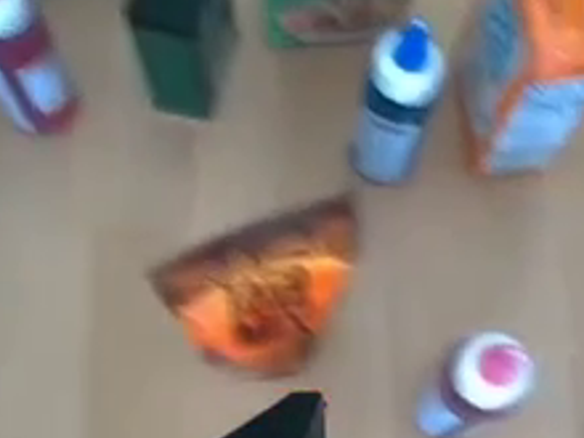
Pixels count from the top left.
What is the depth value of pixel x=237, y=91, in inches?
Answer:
It's about 18.3 inches away.
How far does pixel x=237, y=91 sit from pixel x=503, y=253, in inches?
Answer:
Roughly 6.3 inches in a straight line.
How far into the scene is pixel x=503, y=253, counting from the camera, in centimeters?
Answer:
The camera is 43.4 centimeters from pixel x=503, y=253.
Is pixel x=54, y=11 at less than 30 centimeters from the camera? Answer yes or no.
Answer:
No
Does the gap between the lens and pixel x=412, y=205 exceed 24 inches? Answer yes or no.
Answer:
No
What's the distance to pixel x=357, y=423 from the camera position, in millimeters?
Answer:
Roughly 402 millimeters from the viewpoint.
